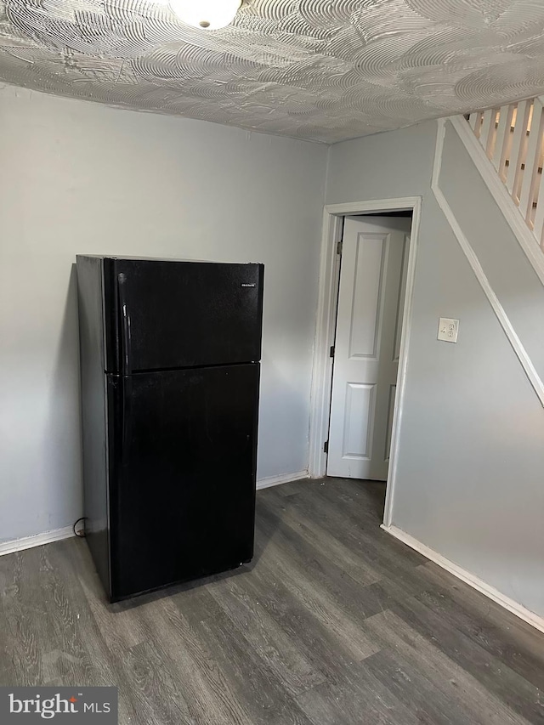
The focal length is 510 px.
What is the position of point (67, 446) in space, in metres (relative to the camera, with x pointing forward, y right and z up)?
(2.75, -1.11, -0.46)

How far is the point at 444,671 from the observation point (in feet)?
6.65

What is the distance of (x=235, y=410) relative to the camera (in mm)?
2389

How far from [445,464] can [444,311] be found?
809 millimetres

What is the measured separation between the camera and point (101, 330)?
6.88ft

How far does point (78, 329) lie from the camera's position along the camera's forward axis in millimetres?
2648

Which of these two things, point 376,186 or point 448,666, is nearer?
point 448,666

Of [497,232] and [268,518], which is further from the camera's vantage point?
[268,518]

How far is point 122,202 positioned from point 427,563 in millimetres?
2529

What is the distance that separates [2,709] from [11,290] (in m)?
1.74

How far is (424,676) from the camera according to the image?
6.54 feet

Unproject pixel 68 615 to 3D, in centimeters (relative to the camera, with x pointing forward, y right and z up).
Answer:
(223, -90, -111)

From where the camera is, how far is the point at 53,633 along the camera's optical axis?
2.12 m

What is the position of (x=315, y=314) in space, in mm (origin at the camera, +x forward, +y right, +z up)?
(3494, 302, 328)

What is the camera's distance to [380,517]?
3197 mm

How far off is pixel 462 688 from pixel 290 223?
258 cm

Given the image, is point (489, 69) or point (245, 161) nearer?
point (489, 69)

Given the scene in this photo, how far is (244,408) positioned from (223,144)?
1563 millimetres

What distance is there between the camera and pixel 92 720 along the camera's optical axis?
68.7 inches

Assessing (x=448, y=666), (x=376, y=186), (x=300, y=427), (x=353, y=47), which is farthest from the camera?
(x=300, y=427)

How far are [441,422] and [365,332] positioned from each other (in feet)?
3.26

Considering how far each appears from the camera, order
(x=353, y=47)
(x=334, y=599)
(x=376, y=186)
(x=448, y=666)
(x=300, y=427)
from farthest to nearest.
1. (x=300, y=427)
2. (x=376, y=186)
3. (x=334, y=599)
4. (x=448, y=666)
5. (x=353, y=47)

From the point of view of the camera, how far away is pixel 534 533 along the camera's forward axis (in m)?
2.32
